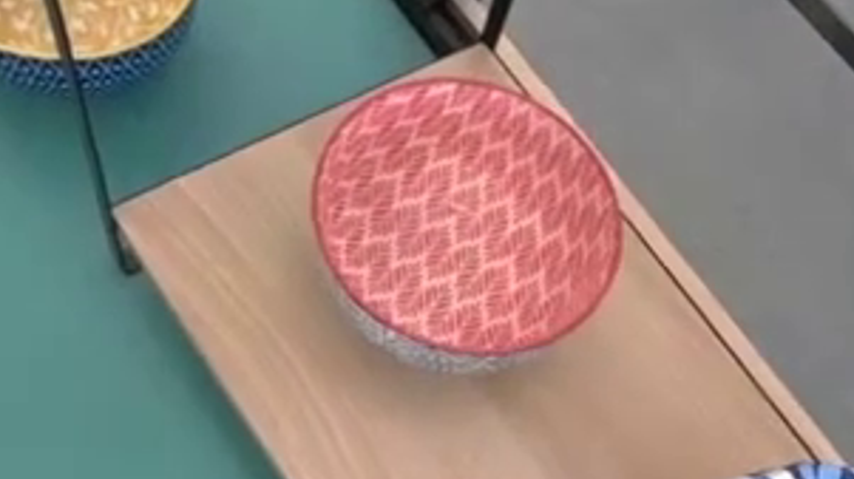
Estimate the red bowl's real width, not how big it looks in the image. A rough figure will do. Say it as you would aloud.
Twelve centimetres.

please estimate depth for the red bowl
A rough figure will do. Say it as you would aloud.
Thirty-eight centimetres.

